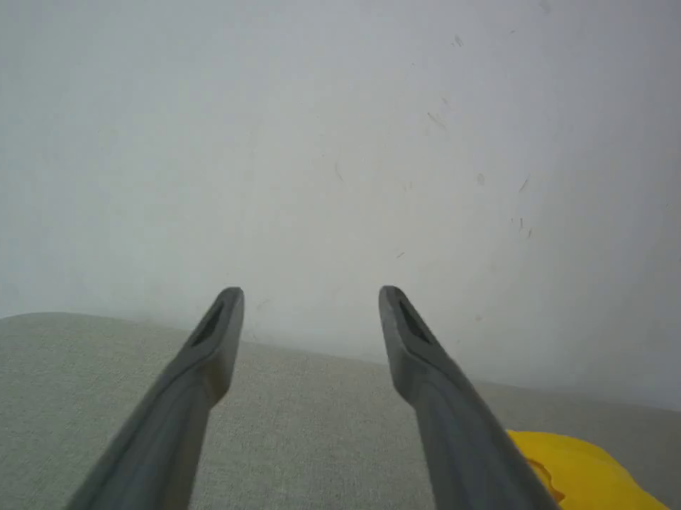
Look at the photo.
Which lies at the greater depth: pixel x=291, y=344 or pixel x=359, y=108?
pixel x=291, y=344
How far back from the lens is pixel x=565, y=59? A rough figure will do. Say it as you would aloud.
four hundred sixty-three millimetres
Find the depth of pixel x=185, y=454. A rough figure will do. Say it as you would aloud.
sixty-three millimetres
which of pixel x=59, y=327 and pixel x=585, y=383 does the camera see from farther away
pixel x=585, y=383
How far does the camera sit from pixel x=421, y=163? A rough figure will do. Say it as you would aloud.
five hundred six millimetres
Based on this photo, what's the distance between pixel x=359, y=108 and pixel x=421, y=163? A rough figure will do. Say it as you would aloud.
one hundred sixteen millimetres
